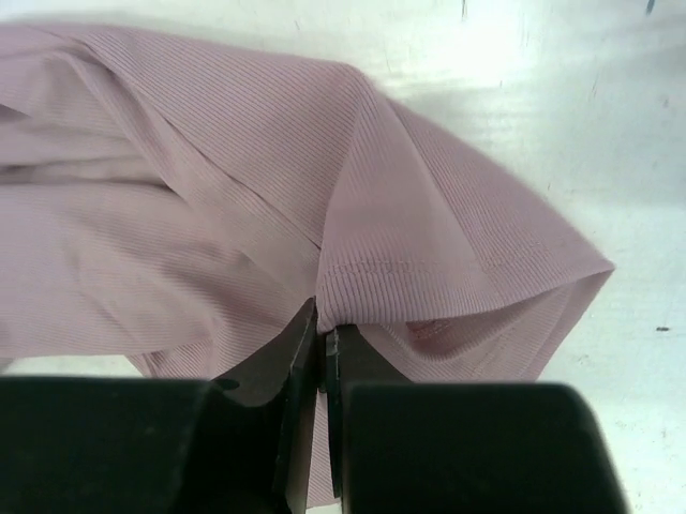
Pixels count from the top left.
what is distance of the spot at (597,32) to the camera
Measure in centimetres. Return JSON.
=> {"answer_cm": 15.0}
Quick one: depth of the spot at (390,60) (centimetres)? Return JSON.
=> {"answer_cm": 16.6}
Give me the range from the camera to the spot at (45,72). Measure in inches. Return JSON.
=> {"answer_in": 6.7}
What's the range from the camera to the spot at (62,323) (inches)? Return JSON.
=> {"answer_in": 8.1}
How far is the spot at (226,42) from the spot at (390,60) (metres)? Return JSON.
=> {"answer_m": 0.070}
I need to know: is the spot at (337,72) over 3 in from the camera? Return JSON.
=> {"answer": true}
